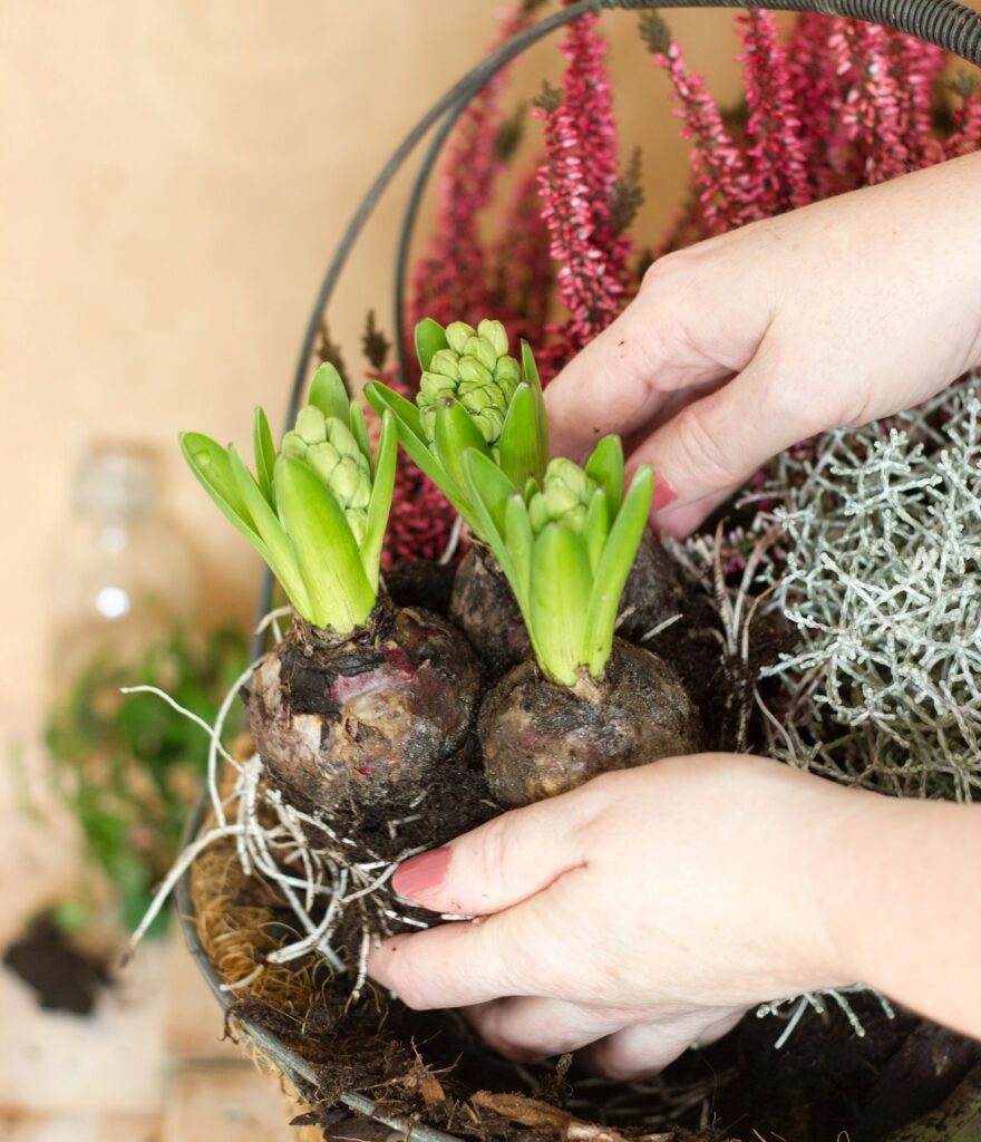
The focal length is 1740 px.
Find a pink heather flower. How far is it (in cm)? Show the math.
Location: (594, 128)
Endpoints: (571, 0), (614, 272)
Size in pixels = sqrt((614 - 571)^2 + (272 - 0)^2) = 275 px
Physical size: about 9.6 cm
Depth = focal length * physical size / size in pixels = 1740 * 9.6 / 275 = 60.7 cm
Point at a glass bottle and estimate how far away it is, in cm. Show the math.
Location: (117, 564)
Endpoints: (107, 660), (130, 443)
Size in pixels = sqrt((130 - 107)^2 + (660 - 443)^2) = 218 px
Physical size: about 11.3 cm
Depth = focal length * physical size / size in pixels = 1740 * 11.3 / 218 = 90.2 cm
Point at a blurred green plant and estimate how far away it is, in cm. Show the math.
Location: (135, 764)
Endpoints: (83, 929), (176, 631)
Size in pixels = sqrt((176 - 83)^2 + (929 - 631)^2) = 312 px
Physical size: about 15.1 cm
Depth = focal length * physical size / size in pixels = 1740 * 15.1 / 312 = 84.2 cm
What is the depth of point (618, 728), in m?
0.492
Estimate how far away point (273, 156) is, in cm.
82.0
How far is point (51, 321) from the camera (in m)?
0.852
